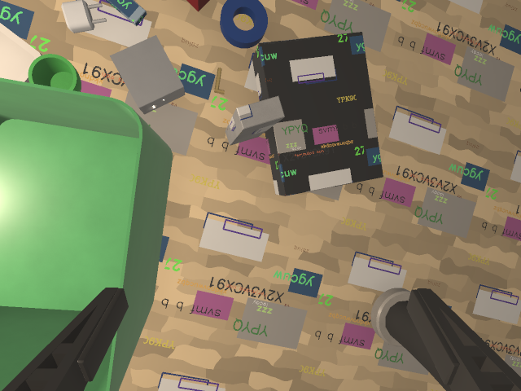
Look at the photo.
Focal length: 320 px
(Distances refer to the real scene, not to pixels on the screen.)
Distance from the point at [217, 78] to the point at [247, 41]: 6.6 centimetres
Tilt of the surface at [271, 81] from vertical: 90°
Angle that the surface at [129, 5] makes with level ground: 0°
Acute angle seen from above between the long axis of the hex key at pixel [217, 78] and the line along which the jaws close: 81°
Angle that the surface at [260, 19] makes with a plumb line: 90°
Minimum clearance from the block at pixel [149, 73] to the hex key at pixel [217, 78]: 4.0 centimetres
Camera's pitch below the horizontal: 79°
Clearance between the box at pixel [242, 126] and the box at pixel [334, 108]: 1.0 centimetres
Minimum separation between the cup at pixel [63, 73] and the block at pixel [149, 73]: 4.4 centimetres
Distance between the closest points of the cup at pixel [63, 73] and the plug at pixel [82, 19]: 4.4 centimetres
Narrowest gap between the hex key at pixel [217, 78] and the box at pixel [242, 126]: 5.0 centimetres
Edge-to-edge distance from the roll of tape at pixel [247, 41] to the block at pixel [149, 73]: 8.8 centimetres
